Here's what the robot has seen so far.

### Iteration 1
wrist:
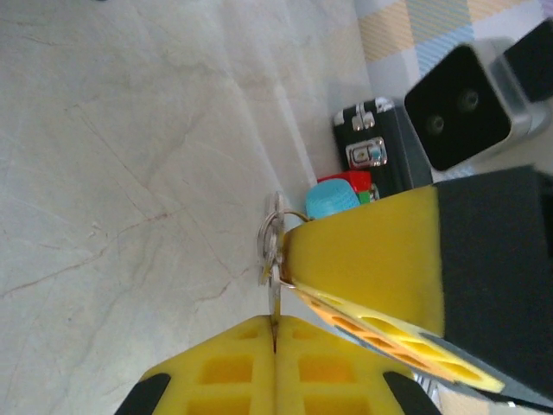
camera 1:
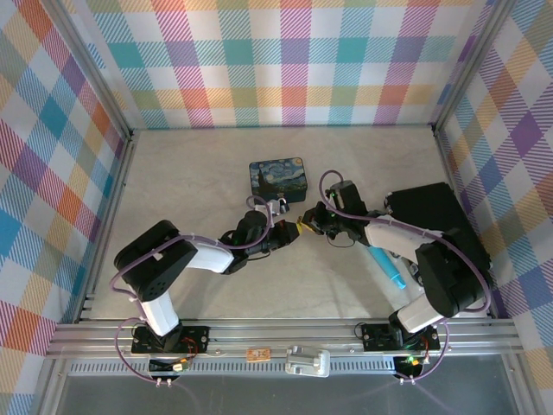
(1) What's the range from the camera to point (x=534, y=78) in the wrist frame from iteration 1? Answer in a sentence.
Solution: Point (x=534, y=78) in the wrist frame from iteration 1 appears at a camera distance of 4.7 inches.

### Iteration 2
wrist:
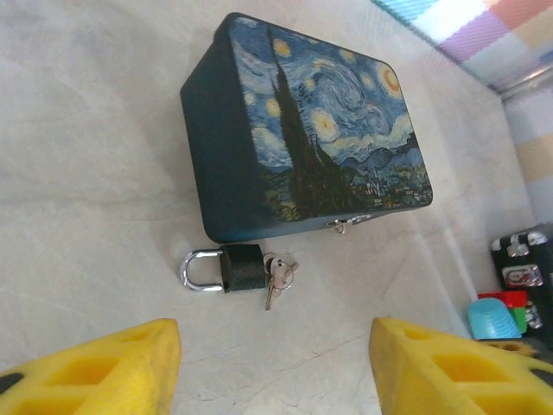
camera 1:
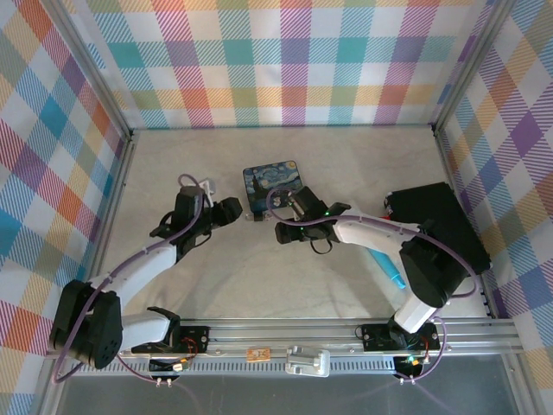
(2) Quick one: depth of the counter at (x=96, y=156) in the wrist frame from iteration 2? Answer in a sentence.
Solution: From the look of it, the counter at (x=96, y=156) in the wrist frame from iteration 2 is 8.0 inches from the camera.
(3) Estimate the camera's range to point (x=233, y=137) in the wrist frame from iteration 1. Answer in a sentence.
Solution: The image puts point (x=233, y=137) in the wrist frame from iteration 1 at a depth of 8.5 inches.
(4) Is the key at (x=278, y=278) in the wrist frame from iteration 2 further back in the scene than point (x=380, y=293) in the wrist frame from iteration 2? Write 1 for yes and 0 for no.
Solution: 0
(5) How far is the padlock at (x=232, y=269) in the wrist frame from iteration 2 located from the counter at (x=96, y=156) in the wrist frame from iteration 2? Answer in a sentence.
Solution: The counter at (x=96, y=156) in the wrist frame from iteration 2 lies at a distance from the padlock at (x=232, y=269) in the wrist frame from iteration 2 of about 4.3 inches.
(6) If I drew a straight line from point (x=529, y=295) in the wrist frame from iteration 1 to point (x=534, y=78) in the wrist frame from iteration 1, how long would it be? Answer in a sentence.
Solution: The actual distance between point (x=529, y=295) in the wrist frame from iteration 1 and point (x=534, y=78) in the wrist frame from iteration 1 is close to 3.3 inches.
